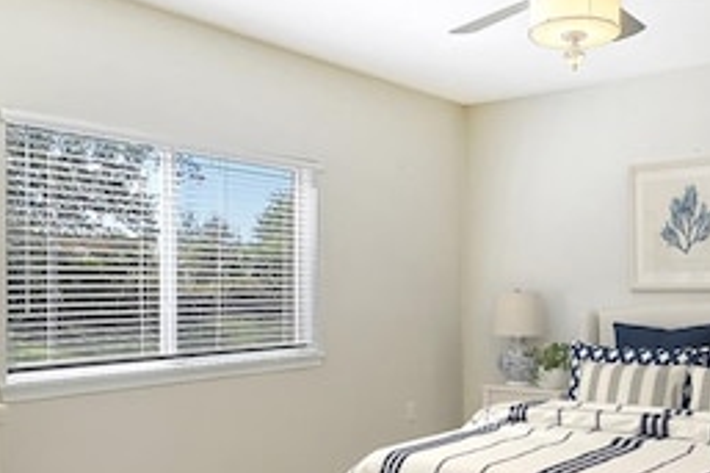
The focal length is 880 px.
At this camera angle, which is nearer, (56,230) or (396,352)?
(56,230)

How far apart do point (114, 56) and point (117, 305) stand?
111cm

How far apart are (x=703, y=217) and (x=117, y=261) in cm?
316

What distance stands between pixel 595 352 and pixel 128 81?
8.89 feet

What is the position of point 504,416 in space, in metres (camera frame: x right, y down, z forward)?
(0.70, 0.83, 4.02)

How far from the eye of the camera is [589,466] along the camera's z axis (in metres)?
3.04

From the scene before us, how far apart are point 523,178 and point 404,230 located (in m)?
0.89

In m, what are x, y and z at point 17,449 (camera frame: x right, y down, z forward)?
(-1.34, 0.86, 3.67)

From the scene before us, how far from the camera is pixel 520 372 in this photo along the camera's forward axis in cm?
537

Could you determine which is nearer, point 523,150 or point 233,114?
point 233,114

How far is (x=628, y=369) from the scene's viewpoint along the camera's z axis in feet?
14.2

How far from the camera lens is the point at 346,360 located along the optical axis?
17.0ft

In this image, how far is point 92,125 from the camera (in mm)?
3954

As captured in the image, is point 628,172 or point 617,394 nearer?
point 617,394

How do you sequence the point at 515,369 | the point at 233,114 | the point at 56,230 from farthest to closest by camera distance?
the point at 515,369 > the point at 233,114 > the point at 56,230

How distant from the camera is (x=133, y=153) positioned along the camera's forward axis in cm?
418

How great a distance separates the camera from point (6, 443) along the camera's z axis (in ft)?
12.0

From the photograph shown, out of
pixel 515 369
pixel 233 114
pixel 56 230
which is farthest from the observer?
pixel 515 369

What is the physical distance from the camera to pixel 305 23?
4369mm

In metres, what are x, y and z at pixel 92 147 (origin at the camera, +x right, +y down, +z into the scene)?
(-1.13, -0.38, 4.03)

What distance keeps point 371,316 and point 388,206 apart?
69 centimetres

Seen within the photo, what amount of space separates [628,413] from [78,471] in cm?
238

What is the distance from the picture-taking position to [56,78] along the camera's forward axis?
12.7ft
